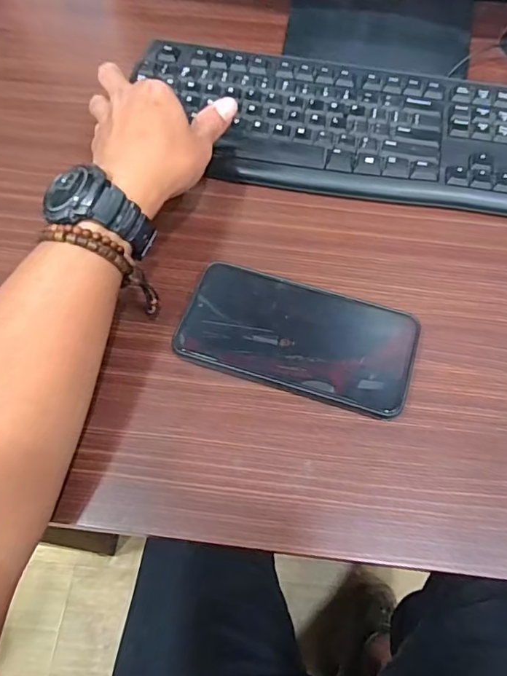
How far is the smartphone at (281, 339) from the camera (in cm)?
34.2
